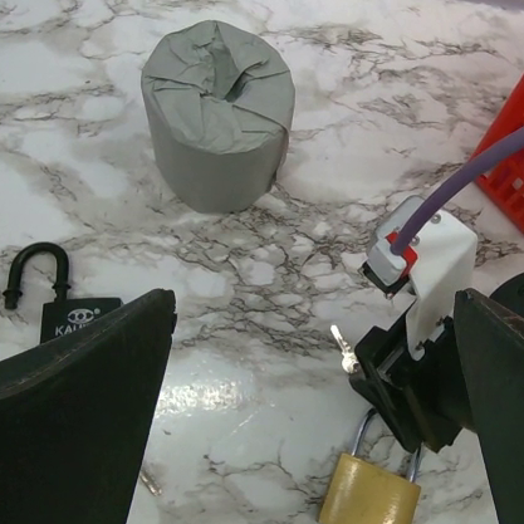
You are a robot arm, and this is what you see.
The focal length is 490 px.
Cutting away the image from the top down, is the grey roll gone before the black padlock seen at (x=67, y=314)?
yes
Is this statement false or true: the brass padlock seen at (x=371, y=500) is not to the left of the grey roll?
true
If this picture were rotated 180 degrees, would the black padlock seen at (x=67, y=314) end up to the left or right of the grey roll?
right
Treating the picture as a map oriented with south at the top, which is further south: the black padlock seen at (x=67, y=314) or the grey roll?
the grey roll
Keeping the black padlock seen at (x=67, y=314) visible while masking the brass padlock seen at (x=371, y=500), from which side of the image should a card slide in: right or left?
right
